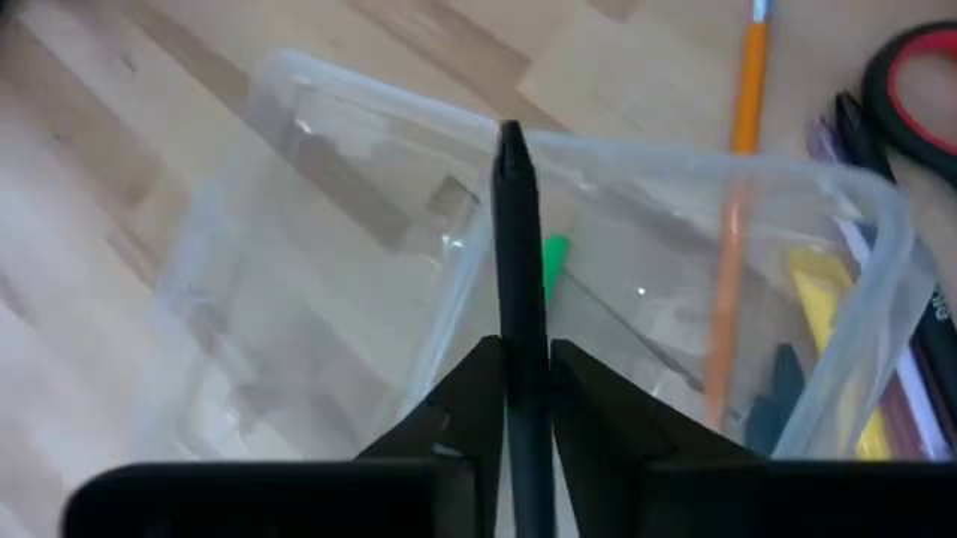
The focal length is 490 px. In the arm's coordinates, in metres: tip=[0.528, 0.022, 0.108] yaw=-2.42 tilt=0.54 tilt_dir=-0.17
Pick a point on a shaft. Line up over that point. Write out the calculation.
Shaft: pixel (518, 326)
Spot straight below the gripper: (527, 358)
Gap right in the picture ≈ 0.003 m
Gap up in the picture ≈ 0.008 m
Picture right, in the arm's axes = (cos(yaw), sin(yaw)) = (cos(-2.42), sin(-2.42)) = (-0.751, -0.661)
Picture up, in the arm's axes = (-sin(yaw), cos(yaw)) = (0.661, -0.751)
Move = gap right * picture right + gap up * picture up = 0.003 * (-0.751, -0.661) + 0.008 * (0.661, -0.751) = (0.003, -0.008) m
Target = tip + move = (0.528, 0.022) + (0.003, -0.008) = (0.531, 0.014) m
Distance to move = sqrt(0.003^2 + (-0.008)^2) = 0.009 m
Already lined up (within 0.02 m)? 0.009 < 0.02, so yes
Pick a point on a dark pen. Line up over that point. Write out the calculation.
Dark pen: pixel (516, 241)
Spot straight below the gripper: (527, 358)
Gap right in the picture ≈ 0.003 m
Gap up in the picture ≈ 0.024 m
Picture right, in the arm's axes = (cos(yaw), sin(yaw)) = (cos(-2.42), sin(-2.42)) = (-0.751, -0.661)
Picture up, in the arm's axes = (-sin(yaw), cos(yaw)) = (0.661, -0.751)
Move = gap right * picture right + gap up * picture up = 0.003 * (-0.751, -0.661) + 0.024 * (0.661, -0.751) = (0.014, -0.020) m
Target = tip + move = (0.528, 0.022) + (0.014, -0.020) = (0.542, 0.002) m
Distance to move = sqrt(0.014^2 + (-0.020)^2) = 0.024 m
Already lined up (within 0.02 m)? 0.024 >= 0.02, so no
